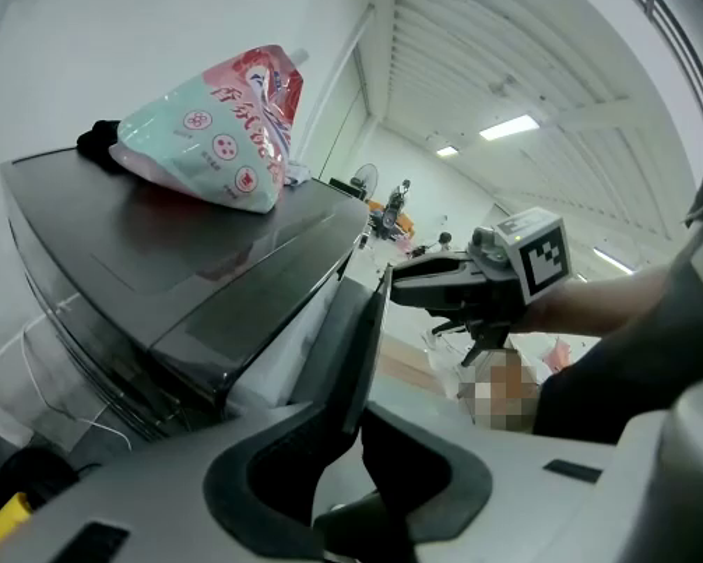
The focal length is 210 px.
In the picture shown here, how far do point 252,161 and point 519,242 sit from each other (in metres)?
0.25

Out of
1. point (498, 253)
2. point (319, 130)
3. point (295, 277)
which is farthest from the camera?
point (319, 130)

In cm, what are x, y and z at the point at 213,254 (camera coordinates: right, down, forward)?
(-8.6, -1.8, 11.8)

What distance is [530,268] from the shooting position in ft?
0.54

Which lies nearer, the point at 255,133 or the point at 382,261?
the point at 255,133

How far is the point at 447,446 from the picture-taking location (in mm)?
54

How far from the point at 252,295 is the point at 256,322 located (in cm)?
1.9

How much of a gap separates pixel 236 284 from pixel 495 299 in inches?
8.75

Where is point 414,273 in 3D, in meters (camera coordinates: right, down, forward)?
(0.079, -0.011, 0.261)

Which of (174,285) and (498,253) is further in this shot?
(498,253)

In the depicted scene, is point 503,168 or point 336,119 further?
point 503,168

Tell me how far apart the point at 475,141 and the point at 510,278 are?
15.276ft

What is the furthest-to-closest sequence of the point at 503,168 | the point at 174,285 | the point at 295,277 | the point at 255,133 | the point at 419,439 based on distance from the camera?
the point at 503,168 → the point at 255,133 → the point at 295,277 → the point at 174,285 → the point at 419,439

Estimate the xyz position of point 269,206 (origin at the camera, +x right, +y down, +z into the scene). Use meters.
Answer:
(-0.084, -0.079, 0.204)

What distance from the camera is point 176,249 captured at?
10.5cm

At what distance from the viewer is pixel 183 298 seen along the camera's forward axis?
8.2cm

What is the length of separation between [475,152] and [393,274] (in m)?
5.05

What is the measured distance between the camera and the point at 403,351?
200.7 centimetres

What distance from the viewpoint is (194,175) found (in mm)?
133

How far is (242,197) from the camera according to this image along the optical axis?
176 millimetres

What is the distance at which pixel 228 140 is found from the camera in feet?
0.47

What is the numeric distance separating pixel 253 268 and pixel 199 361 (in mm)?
71

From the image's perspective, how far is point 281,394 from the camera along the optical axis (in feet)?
0.36
